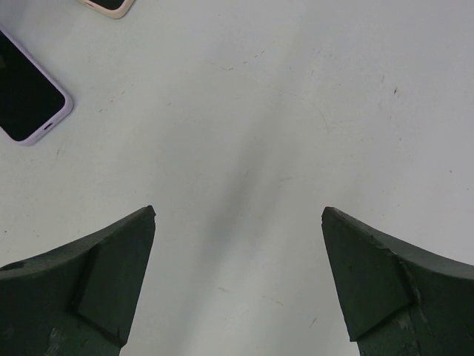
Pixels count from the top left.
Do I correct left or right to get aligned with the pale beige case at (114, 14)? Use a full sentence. To center on the pale beige case at (114, 14), the arm must translate left.
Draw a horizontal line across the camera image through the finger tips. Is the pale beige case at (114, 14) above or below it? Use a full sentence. In the camera image, the pale beige case at (114, 14) is above the finger tips.
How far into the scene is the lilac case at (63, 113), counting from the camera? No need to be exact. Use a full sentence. The camera sees the lilac case at (63, 113) at a depth of 32 centimeters.
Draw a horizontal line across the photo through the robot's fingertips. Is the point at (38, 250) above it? No.
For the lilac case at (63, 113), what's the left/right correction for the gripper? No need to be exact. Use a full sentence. The left-right offset of the lilac case at (63, 113) with respect to the end effector is 19 centimeters to the left.
